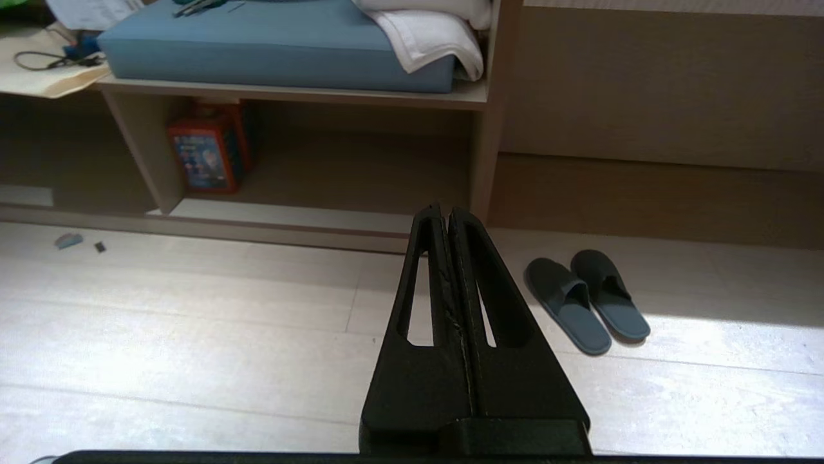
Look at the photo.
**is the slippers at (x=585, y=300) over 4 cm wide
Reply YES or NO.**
YES.

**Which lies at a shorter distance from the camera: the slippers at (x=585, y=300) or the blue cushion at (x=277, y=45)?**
The blue cushion.

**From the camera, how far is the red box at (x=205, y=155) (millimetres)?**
Around 1066 mm.

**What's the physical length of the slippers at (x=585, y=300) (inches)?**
Around 10.3 in.

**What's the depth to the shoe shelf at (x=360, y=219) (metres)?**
Around 1.071 m.

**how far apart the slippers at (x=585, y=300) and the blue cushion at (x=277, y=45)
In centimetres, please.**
Around 84.0 cm.

